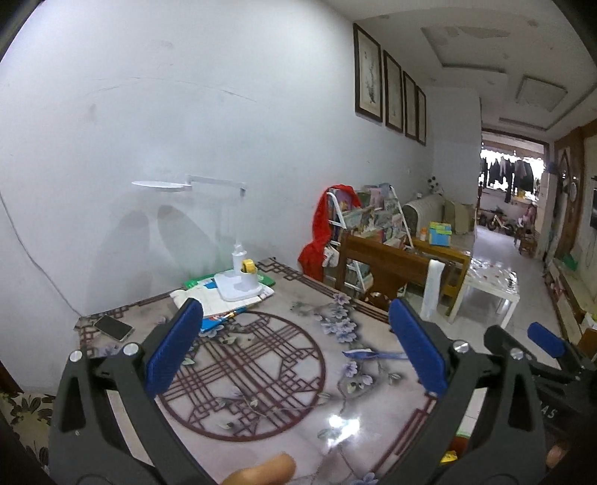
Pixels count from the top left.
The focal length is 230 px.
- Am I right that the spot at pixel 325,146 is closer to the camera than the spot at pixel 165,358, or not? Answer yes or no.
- No.
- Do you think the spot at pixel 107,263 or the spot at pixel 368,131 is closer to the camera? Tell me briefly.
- Should be the spot at pixel 107,263.
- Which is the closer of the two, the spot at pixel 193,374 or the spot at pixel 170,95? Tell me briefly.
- The spot at pixel 193,374 is nearer.
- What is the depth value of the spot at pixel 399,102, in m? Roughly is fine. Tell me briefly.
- The spot at pixel 399,102 sits about 1.82 meters away.
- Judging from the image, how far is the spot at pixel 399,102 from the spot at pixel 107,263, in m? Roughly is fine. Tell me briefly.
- Around 2.49 meters, point to point.
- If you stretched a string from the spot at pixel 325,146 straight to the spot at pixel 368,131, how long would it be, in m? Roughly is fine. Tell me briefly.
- 0.54 meters
